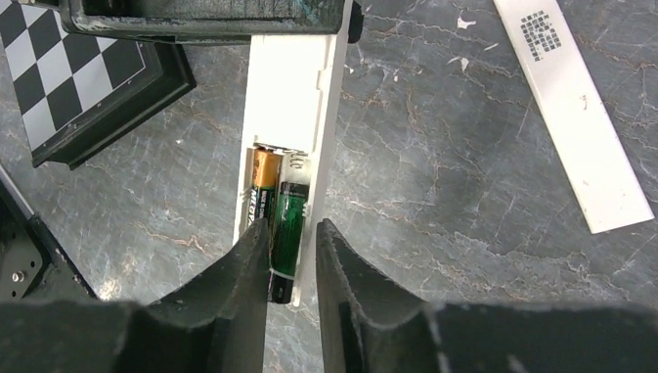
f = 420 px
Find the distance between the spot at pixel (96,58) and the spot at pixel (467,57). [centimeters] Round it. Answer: 28
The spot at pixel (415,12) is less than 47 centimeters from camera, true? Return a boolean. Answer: true
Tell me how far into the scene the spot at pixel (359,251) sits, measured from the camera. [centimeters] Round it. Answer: 28
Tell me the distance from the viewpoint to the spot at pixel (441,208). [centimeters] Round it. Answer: 27
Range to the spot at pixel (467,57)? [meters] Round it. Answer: 0.26
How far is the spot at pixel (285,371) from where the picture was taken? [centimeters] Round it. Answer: 30
